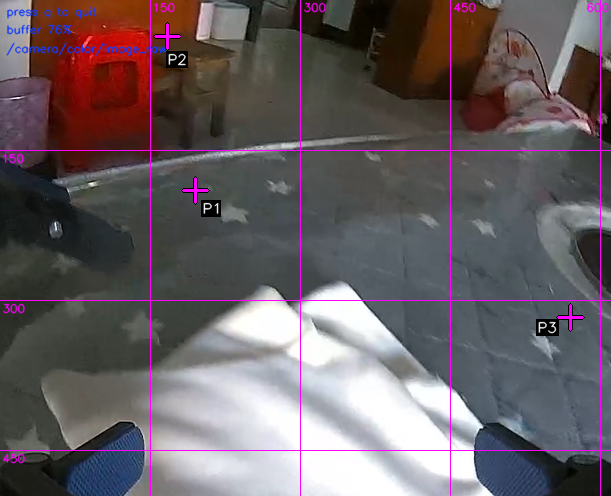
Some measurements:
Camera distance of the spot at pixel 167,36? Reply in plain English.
Around 80.0 inches.

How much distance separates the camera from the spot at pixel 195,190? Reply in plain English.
Around 15.3 inches.

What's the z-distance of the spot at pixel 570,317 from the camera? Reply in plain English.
13.8 inches, roughly.

